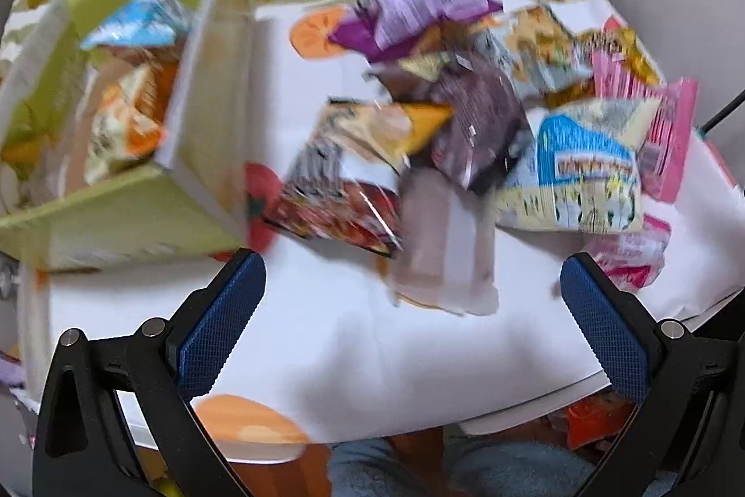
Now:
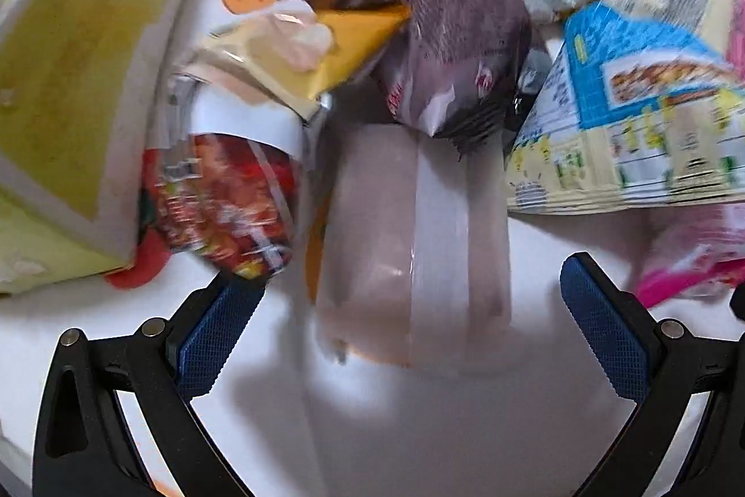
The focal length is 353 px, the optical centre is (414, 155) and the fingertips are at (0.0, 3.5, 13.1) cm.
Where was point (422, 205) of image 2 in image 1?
[451, 220]
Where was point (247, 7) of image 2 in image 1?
[313, 53]
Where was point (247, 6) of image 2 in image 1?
[314, 53]
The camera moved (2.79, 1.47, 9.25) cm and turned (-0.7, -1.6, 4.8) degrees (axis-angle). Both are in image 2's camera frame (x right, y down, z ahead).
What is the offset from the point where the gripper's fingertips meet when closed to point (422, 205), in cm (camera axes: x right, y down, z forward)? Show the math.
Same point in image 1: (451, 220)
Lens distortion: small
Without the rotation = (451, 220) rotated by (0.7, 1.6, -4.8) degrees = (466, 212)
Disparity in x = 466 - 422 = 44 px
Pixels from centre = 466 - 414 = 52 px
Depth = (focal length * move right - pixels from centre * move ahead) / disparity = (353 * 2.79 - 52 * 9.25) / 44 = (984.87 - 481) / 44 = 503.87 / 44 = 11.5 cm
Right of the camera = (x - centre x) * depth / focal length = (422 - 414) * 11.5 / 353 = 0.3 cm
Down from the camera = (y - centre y) * depth / focal length = (205 - 155) * 11.5 / 353 = 1.6 cm
From the fingertips = (right, down, depth) - fingertips = (0.3, 1.6, 11.5) - (0.0, 3.5, 13.1) = (0.3, -1.9, -1.6) cm
Is that point where the fingertips would close? no
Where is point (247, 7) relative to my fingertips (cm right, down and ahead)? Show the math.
Same point in image 1: (313, 53)
Lens distortion: too large to triangulate
Depth ~ 20.7 cm
Right of the camera ~ -11.5 cm
Down from the camera ~ -10.1 cm
From the fingertips = (right, down, depth) - fingertips = (-11.5, -10.1, 20.7) - (0.0, 3.5, 13.1) = (-11.5, -13.6, 7.6) cm
Is that point where the fingertips would close? no
